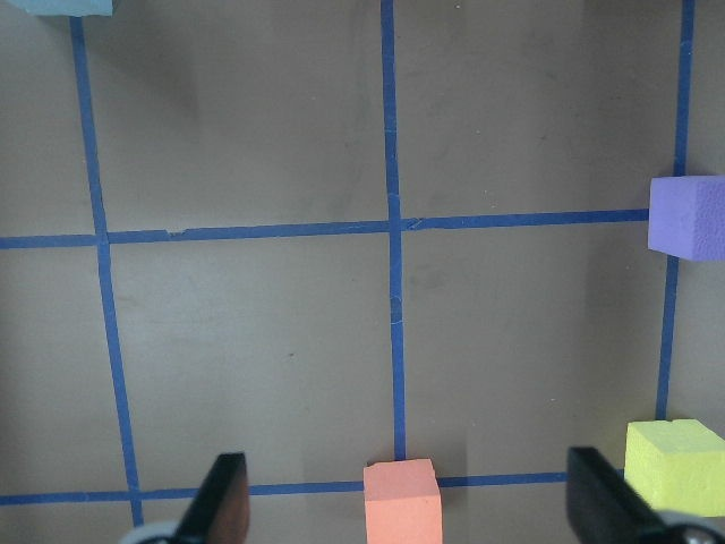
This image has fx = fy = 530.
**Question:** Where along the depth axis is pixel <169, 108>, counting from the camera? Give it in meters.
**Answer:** 0.424m

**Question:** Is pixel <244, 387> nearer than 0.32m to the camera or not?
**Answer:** no

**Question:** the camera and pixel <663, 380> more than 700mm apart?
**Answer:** no

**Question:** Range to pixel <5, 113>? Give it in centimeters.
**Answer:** 42.4cm

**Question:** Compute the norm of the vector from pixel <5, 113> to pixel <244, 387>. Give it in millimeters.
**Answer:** 298mm

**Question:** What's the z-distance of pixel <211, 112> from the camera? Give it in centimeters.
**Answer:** 42.5cm

